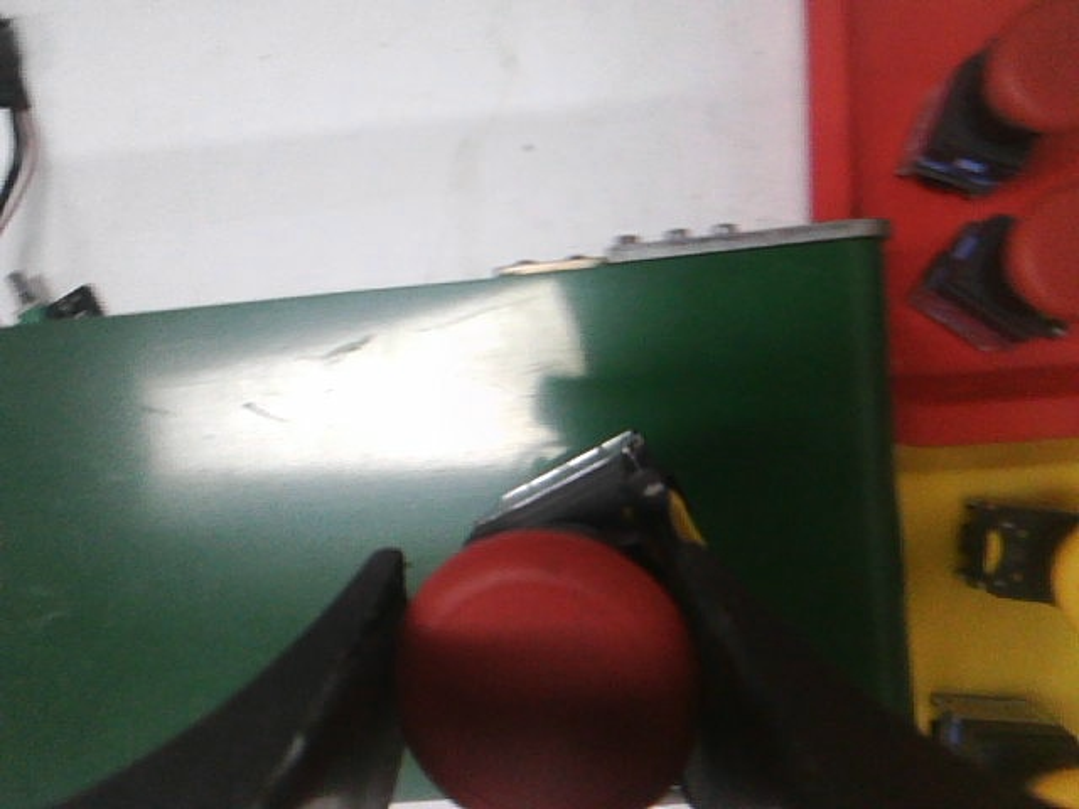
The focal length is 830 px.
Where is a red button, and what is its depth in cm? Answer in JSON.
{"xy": [1042, 240], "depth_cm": 22.1}
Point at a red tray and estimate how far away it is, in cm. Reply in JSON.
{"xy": [882, 54], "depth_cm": 30.2}
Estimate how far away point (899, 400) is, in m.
0.28
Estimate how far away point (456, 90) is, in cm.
31.7
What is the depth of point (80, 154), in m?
0.33
